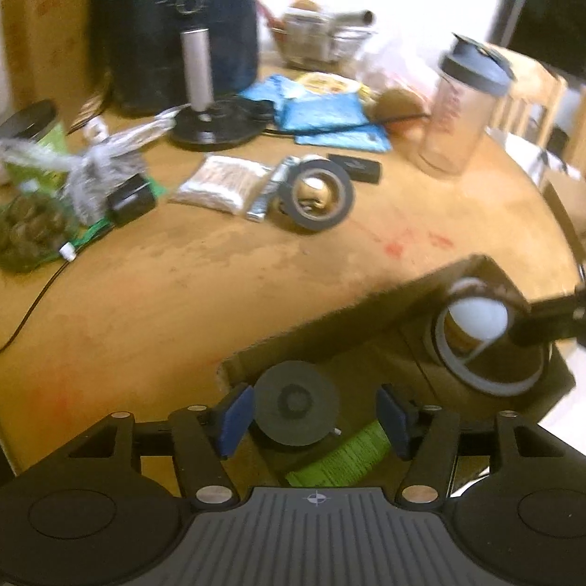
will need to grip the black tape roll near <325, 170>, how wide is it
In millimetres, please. 75 mm.
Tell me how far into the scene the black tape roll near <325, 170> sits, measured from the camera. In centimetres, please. 33.5 cm.
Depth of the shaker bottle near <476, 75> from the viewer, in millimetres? 298 mm.
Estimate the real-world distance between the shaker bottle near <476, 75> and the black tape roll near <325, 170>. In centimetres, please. 21.6 cm.
